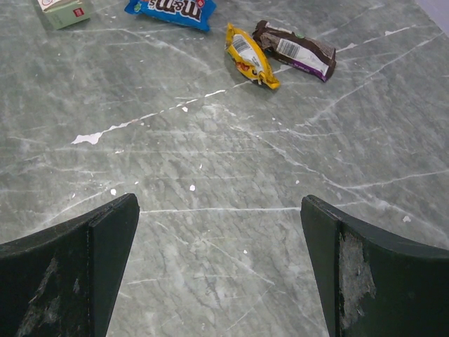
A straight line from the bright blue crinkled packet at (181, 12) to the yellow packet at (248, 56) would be 13.4 cm long.
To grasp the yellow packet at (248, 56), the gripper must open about 3.9 cm.
